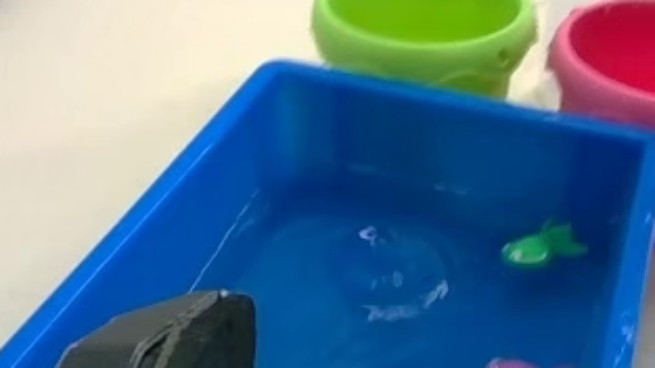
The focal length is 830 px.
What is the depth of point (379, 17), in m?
0.472
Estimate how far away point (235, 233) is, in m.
0.377
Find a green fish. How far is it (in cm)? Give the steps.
Pixel: (553, 243)
Endpoints: (502, 255), (571, 237)
Size in pixels = √((571 - 502)² + (255 - 237)²) = 71 px
Physical size ≈ 3.4 cm
Depth = focal length · physical size / size in pixels = 830 · 3.4 / 71 = 39.7 cm
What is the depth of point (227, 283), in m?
0.365
